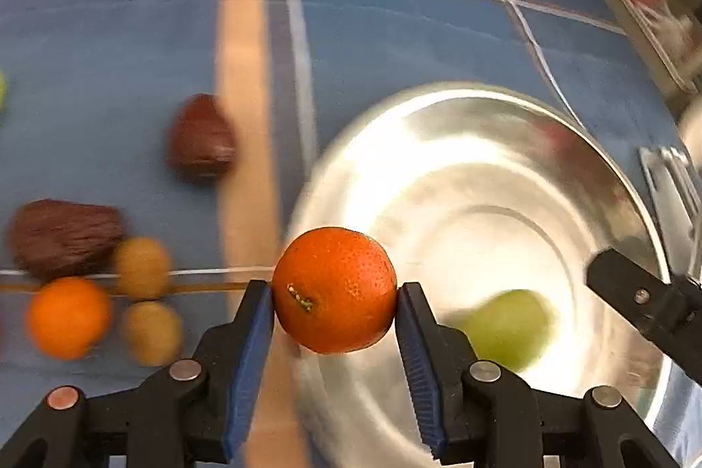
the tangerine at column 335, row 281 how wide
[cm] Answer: About 3.6 centimeters.
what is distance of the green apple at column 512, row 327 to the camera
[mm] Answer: About 160 millimeters.
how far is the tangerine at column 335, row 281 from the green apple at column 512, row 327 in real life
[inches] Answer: About 3.9 inches.
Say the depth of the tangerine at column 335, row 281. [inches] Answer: About 4.4 inches.
